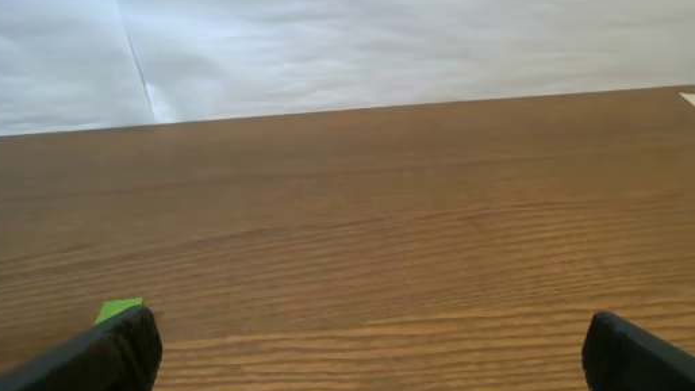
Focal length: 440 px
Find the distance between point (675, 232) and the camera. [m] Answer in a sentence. Relative to the camera, point (675, 232) sits at a depth of 0.370m.
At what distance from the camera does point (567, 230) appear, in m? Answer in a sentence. Point (567, 230) lies at roughly 0.383m from the camera.
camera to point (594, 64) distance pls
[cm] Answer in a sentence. From the lens, point (594, 64) is about 61.0cm away.
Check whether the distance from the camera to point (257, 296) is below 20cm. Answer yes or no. No
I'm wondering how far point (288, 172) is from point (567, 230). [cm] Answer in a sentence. Measured point to point, point (567, 230) and point (288, 172) are 29.1cm apart.
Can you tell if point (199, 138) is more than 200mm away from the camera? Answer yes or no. Yes
